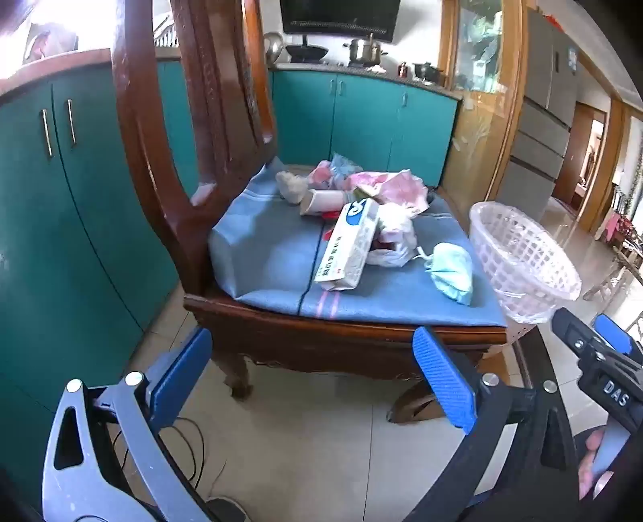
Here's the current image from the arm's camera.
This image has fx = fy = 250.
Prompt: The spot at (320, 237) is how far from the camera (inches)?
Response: 14

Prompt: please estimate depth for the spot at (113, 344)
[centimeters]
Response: 44

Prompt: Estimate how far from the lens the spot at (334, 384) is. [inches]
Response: 23

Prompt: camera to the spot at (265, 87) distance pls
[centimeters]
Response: 42

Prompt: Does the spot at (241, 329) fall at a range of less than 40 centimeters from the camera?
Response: yes

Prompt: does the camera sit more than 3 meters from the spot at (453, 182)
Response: no

